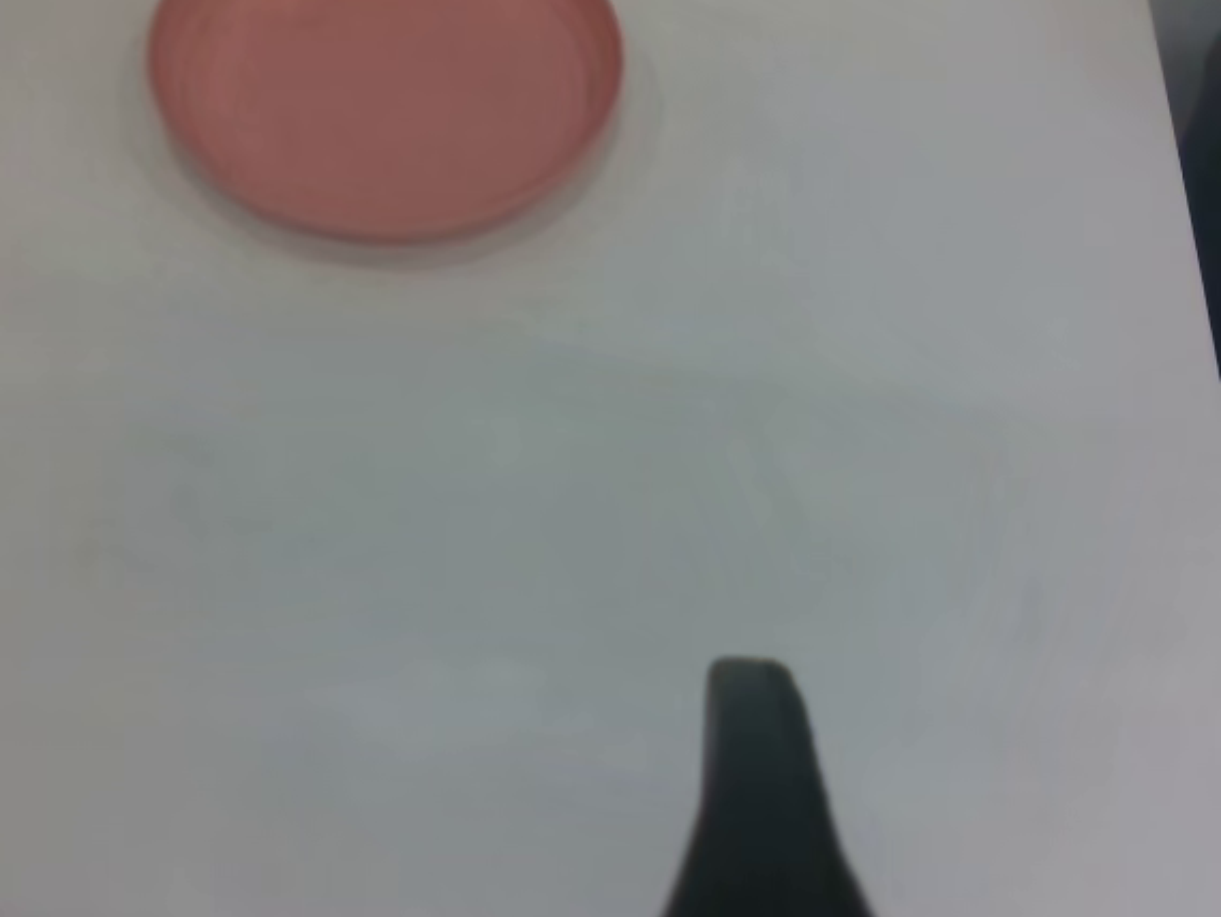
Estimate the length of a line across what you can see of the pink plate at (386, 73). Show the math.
Real size ≈ 20.2 cm
Edges: (151, 72), (620, 72)
Size in pixels = 620 - 151 = 469 px
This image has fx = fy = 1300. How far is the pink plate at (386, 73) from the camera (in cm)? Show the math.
Distance from the camera = focal length × real size / size in pixels = 1300 × 20.2 / 469 = 56.0 cm
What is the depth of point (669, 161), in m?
0.567
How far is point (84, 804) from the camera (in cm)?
41.4
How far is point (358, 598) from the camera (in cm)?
45.5
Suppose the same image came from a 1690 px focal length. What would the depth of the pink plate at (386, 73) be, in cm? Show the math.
Distance from the camera = focal length × real size / size in pixels = 1690 × 20.2 / 469 = 72.8 cm
